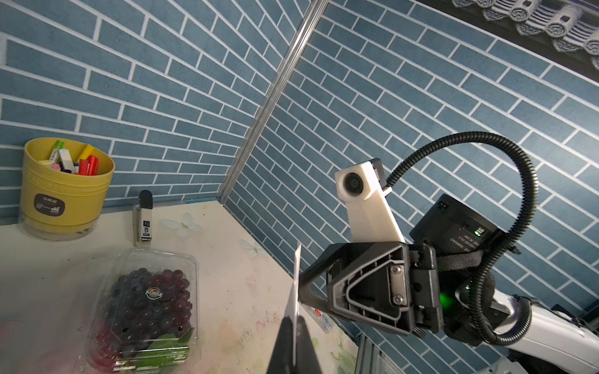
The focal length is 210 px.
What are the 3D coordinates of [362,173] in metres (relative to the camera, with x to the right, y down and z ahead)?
(0.063, -0.022, 0.190)

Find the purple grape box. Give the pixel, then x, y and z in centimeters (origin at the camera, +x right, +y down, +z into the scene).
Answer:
(148,304), at (-23.2, 15.7, 33.9)

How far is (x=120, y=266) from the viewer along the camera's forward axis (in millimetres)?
375

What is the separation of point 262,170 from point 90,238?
1.714 feet

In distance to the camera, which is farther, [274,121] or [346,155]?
[274,121]

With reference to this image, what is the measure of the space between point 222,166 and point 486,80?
827 mm

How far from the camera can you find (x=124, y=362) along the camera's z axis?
0.287 meters

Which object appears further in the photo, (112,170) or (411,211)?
(411,211)

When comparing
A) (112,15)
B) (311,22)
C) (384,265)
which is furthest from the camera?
(311,22)

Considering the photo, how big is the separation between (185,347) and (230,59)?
0.625 metres

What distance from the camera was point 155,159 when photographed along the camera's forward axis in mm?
574

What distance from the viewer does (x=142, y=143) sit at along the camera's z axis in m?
0.522

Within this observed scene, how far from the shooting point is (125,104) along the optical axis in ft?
1.475

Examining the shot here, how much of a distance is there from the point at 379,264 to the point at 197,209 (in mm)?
677

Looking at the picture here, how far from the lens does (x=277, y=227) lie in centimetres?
81.1

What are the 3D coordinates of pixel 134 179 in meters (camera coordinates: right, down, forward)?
(-0.424, -0.053, 0.561)

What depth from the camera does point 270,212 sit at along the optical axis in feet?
2.693

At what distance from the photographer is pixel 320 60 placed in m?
0.707
